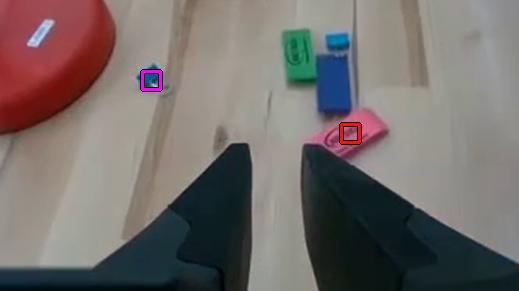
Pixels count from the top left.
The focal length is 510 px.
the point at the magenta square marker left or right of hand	left
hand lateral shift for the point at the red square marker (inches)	2.3 right
